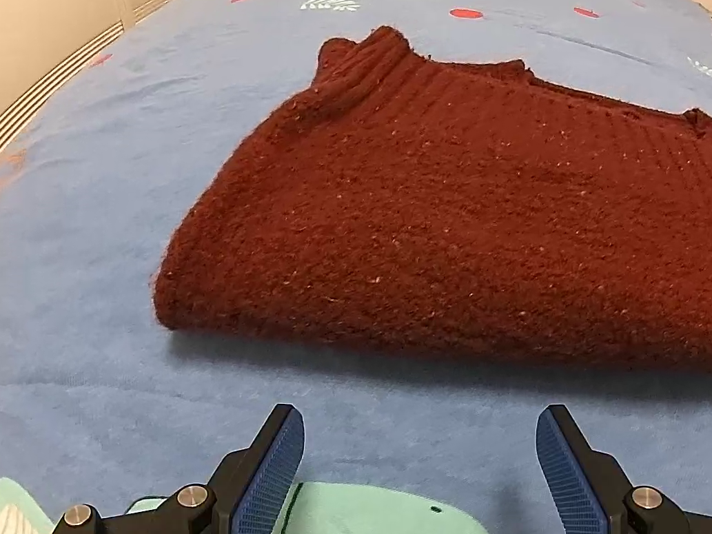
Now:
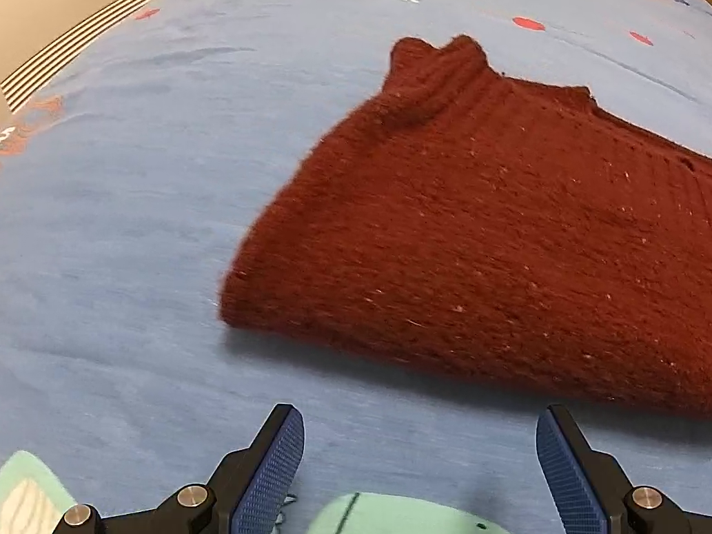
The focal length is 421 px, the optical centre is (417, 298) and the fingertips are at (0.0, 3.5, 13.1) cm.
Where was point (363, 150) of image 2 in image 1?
[283, 146]
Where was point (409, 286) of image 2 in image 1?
[325, 264]
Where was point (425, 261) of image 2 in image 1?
[341, 238]
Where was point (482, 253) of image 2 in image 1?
[400, 223]
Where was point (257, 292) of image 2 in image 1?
[184, 290]
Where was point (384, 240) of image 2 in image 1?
[301, 224]
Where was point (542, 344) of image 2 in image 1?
[469, 305]
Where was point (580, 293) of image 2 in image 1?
[508, 249]
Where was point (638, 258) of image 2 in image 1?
[576, 210]
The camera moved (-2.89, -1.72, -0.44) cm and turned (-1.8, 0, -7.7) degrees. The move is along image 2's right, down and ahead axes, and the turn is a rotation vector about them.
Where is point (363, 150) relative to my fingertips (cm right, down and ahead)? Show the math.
In image 1: (283, 146)
Lens distortion: too large to triangulate
Depth by eye ~ 19.1 cm
Right of the camera ~ -2.6 cm
Down from the camera ~ -7.0 cm
Offset = (right, down, depth) - fingertips = (-2.6, -7.0, 19.1) - (0.0, 3.5, 13.1) = (-2.6, -10.5, 6.0) cm
Between the fingers? no
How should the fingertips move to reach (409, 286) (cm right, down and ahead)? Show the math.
In image 1: (325, 264)
Lens distortion: small
Corrected for the turn = (325, 264) rotated by (1.8, 0, 7.7) degrees = (331, 239)
Disparity in x = 331 - 409 = -78 px
Pixels from centre = 331 - 417 = -86 px
Depth = (focal length * move right - pixels from centre * move ahead) / disparity = (421 * (-2.89) - (-86) * (-0.44)) / (-78) = (-1216.69 - 37.84) / (-78) = -1254.53 / (-78) = 16.1 cm
Right of the camera = (x - centre x) * depth / focal length = (409 - 417) * 16.1 / 421 = -0.3 cm
Down from the camera = (y - centre y) * depth / focal length = (286 - 298) * 16.1 / 421 = -0.5 cm
Offset = (right, down, depth) - fingertips = (-0.3, -0.5, 16.1) - (0.0, 3.5, 13.1) = (-0.3, -4.0, 3.0) cm
Between the fingers? no
